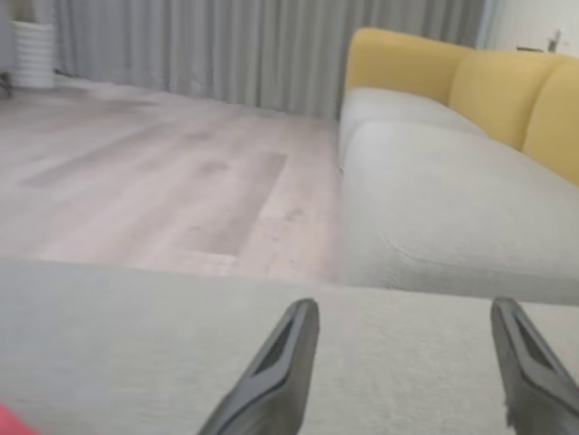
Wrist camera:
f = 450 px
Question: Is the spot at pixel x=303, y=266 or is the spot at pixel x=501, y=36 the farther one from the camera?
Options: the spot at pixel x=303, y=266 | the spot at pixel x=501, y=36
Answer: the spot at pixel x=501, y=36

Question: How far back from the lens is the spot at pixel x=158, y=163?
Options: 2.2ft | 6.4ft | 3.8ft
Answer: 6.4ft

Question: Which of the spot at pixel x=324, y=395 and the spot at pixel x=352, y=65 is at the greater distance from the camera?
Options: the spot at pixel x=352, y=65 | the spot at pixel x=324, y=395
Answer: the spot at pixel x=352, y=65

Question: what's the real distance the spot at pixel x=125, y=280 to the spot at pixel x=158, y=163
Options: 5.4ft | 11.1ft
Answer: 5.4ft

Question: hey which is further back, the spot at pixel x=420, y=407 or the spot at pixel x=125, y=280
Options: the spot at pixel x=420, y=407 | the spot at pixel x=125, y=280
Answer: the spot at pixel x=125, y=280

